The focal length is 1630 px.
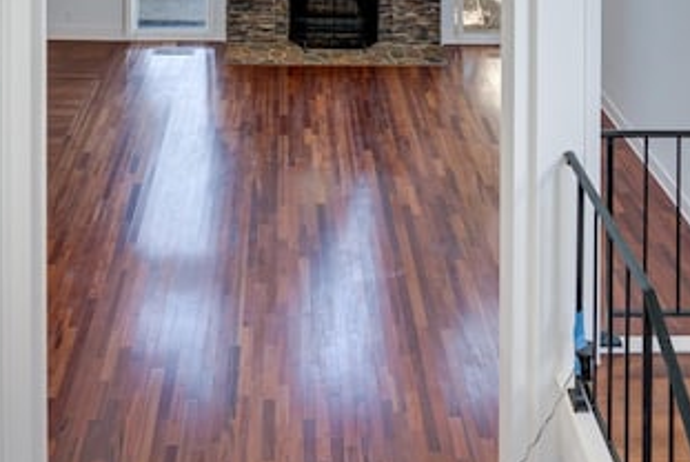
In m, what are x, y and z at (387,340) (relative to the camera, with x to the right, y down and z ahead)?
(0.24, 0.62, 9.25)

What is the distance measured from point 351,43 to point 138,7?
237cm

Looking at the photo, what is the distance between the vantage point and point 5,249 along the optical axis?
5.15 m

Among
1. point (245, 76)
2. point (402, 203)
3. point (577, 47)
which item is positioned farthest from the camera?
point (245, 76)

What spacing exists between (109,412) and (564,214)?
389 cm

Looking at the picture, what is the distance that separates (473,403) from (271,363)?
3.94 feet

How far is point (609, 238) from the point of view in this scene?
4314 millimetres

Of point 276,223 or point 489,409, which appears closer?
point 489,409

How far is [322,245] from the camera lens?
1089 cm

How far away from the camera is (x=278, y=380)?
8.70 metres

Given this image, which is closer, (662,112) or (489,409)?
(489,409)

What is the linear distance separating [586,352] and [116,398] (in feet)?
13.2

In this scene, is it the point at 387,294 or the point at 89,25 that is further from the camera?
the point at 89,25

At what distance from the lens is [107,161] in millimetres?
12675

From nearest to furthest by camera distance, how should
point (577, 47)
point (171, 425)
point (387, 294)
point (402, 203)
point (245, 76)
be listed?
1. point (577, 47)
2. point (171, 425)
3. point (387, 294)
4. point (402, 203)
5. point (245, 76)

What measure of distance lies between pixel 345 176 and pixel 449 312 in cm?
304

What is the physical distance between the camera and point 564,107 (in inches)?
194

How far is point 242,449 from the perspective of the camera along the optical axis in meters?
7.91

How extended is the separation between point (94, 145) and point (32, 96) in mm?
8041

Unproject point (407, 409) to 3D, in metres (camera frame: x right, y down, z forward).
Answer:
(0.32, 0.91, 8.33)

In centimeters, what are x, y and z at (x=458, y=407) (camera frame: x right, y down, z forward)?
(58, 90, 835)

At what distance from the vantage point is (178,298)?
984cm

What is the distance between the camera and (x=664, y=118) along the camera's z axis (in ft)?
39.7
